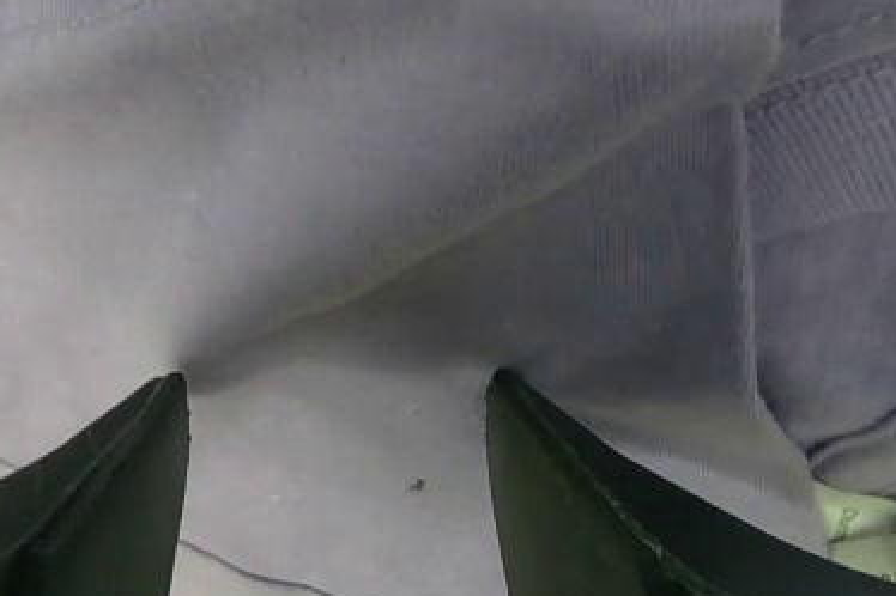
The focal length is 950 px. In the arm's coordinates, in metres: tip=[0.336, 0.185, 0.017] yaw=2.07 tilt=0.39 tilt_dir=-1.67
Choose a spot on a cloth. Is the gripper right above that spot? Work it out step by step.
Cloth: at (338, 56)
Spot straight below the gripper: (347, 370)
Error right in the picture ≈ 0.000 m
Error up in the picture ≈ 0.056 m
Picture right, in the arm's axes = (cos(yaw), sin(yaw)) = (cos(2.07), sin(2.07)) = (-0.479, 0.878)
Picture up, in the arm's axes = (-sin(yaw), cos(yaw)) = (-0.878, -0.479)
Move = error right × picture right + error up × picture up = 0.000 × (-0.479, 0.878) + 0.056 × (-0.878, -0.479) = (-0.049, -0.027) m
New position = tip + move = (0.336, 0.185) + (-0.049, -0.027) = (0.287, 0.158) m
Length of the move = √((-0.049)² + (-0.027)²) = 0.056 m
Lined up (within 0.02 m)? 0.056 ≥ 0.02, so no
